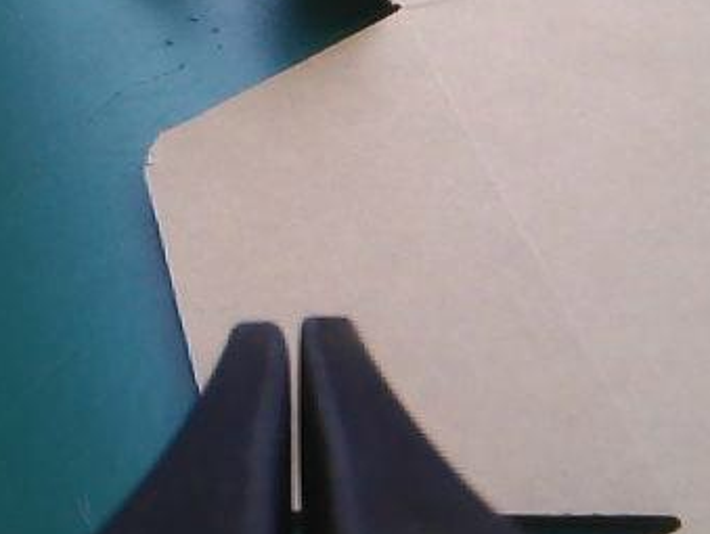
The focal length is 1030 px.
[request] The point at 135,413 or the point at 40,1: which one is farther away from the camera?
[reply] the point at 40,1
[request] The point at 189,532 or the point at 428,239: which one is farther away from the camera?
[reply] the point at 428,239
[request] What's the depth of the point at 696,501 in this frame?
[reply] roughly 25.6 cm
[request] How far does the camera sit from the point at 183,327?
[reply] roughly 28.3 cm
[request] Give me the direct distance from the point at 509,482 to the point at 189,532.
[reply] roughly 19.0 cm
[request] How far off is the point at 509,482 from whoever took this picture?
[reply] roughly 25.8 cm
